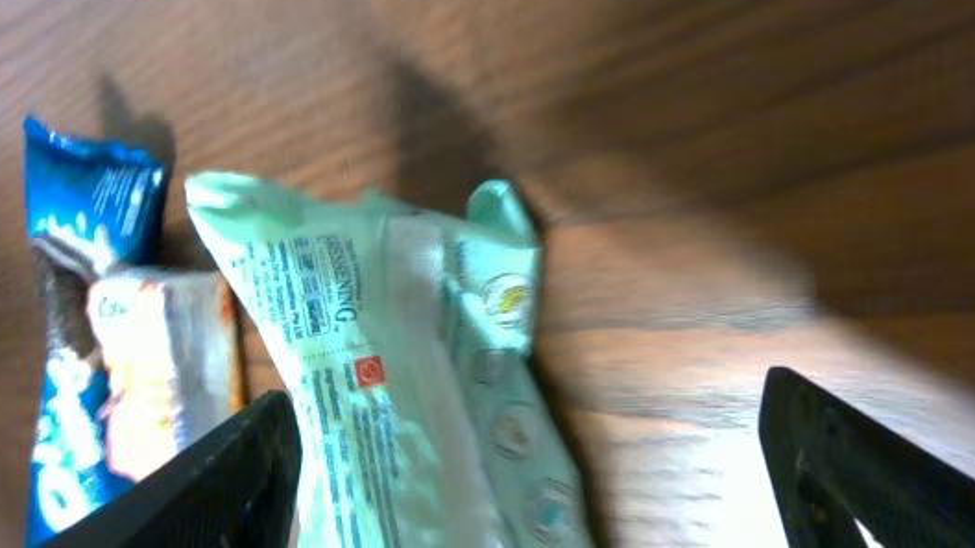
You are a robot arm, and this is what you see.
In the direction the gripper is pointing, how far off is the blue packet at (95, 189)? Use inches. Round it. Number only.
5
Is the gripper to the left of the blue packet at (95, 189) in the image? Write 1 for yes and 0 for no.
0
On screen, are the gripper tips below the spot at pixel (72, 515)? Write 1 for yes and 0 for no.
0
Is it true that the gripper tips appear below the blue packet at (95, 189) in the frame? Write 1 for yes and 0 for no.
1
